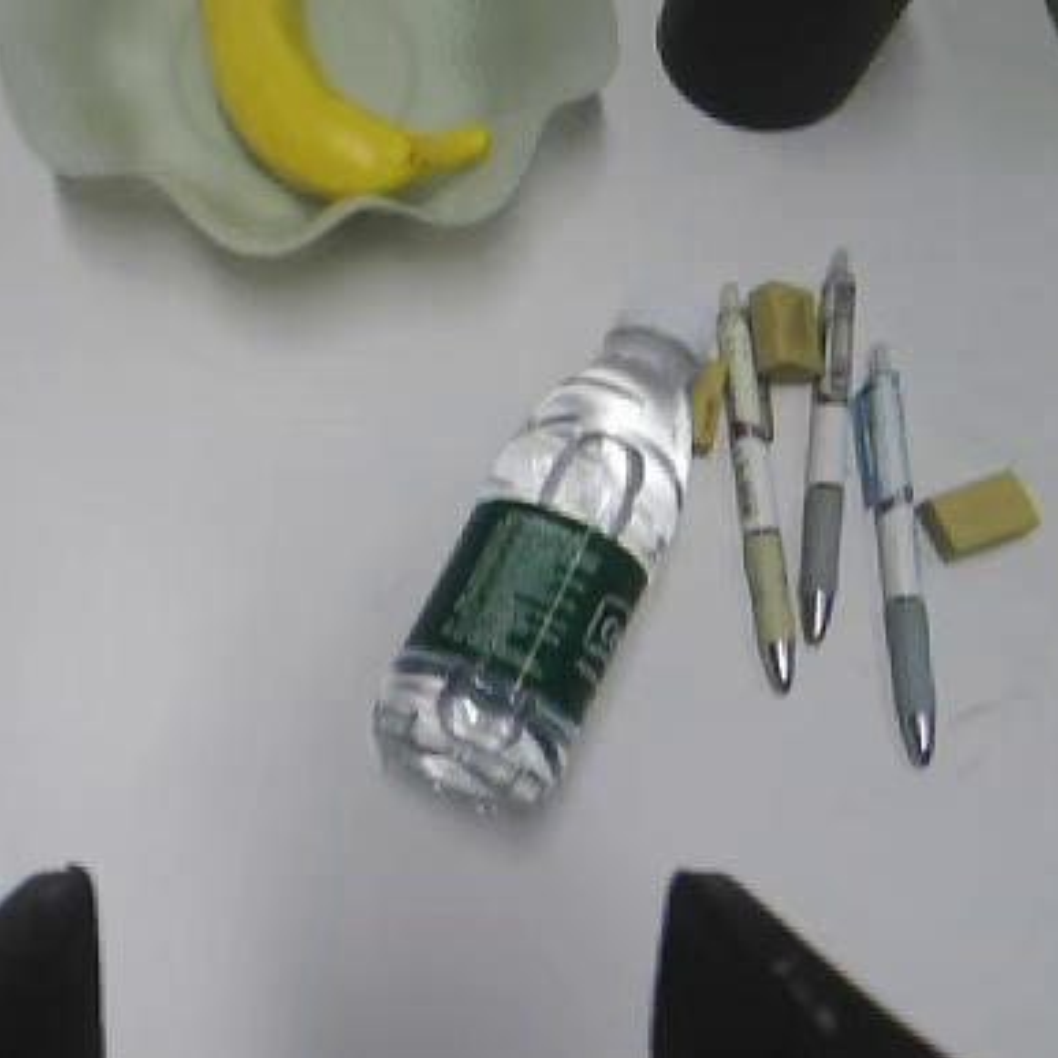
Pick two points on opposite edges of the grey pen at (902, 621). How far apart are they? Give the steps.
Real span: about 13.7 cm
Opposite edges: (872, 363), (919, 764)
Apparent span = sqrt((919 - 872)^2 + (764 - 363)^2) = 404 px
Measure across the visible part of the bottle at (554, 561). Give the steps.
Real span: about 5.5 cm
Opposite edges: (468, 520), (636, 600)
Apparent span = sqrt((636 - 468)^2 + (600 - 520)^2) = 186 px
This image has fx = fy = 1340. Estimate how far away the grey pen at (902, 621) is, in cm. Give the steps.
Depth = focal length * real span / apparent span = 1340 * 13.7 / 404 = 45.4 cm
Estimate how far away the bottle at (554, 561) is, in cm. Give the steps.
Depth = focal length * real span / apparent span = 1340 * 5.5 / 186 = 39.6 cm
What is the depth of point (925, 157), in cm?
48.8
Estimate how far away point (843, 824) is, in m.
0.42
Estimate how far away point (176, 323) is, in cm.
45.9
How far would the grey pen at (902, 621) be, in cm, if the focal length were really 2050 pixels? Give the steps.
Depth = focal length * real span / apparent span = 2050 * 13.7 / 404 = 69.5 cm
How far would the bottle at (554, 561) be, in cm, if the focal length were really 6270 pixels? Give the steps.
Depth = focal length * real span / apparent span = 6270 * 5.5 / 186 = 185.4 cm
